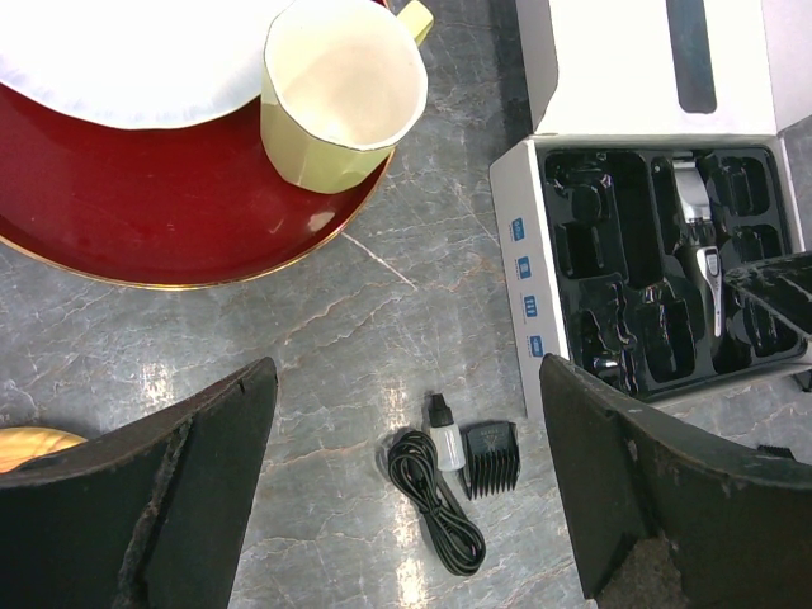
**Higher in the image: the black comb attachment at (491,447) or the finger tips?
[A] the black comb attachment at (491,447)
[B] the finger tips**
B

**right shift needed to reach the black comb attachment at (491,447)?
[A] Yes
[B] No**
A

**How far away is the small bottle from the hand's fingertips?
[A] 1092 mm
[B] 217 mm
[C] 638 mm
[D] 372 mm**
B

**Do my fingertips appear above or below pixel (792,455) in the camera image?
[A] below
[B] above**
B

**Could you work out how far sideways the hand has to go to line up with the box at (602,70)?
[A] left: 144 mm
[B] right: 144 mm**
B

